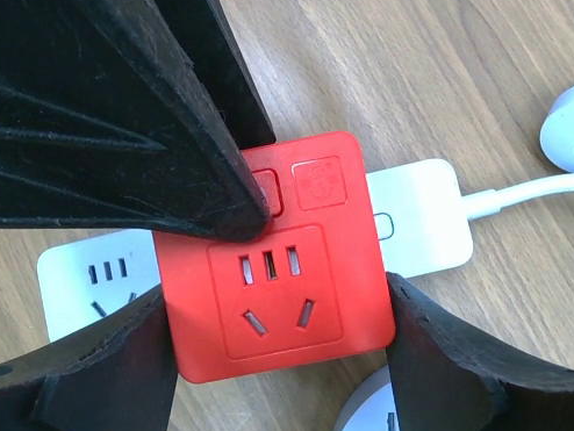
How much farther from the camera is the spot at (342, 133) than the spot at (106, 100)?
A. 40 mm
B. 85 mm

A. 40 mm

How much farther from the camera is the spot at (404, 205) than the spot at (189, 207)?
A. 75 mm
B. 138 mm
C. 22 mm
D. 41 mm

A. 75 mm

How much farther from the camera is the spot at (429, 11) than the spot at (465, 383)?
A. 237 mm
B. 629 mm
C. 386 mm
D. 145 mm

D. 145 mm

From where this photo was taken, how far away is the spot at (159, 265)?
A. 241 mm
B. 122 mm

B. 122 mm

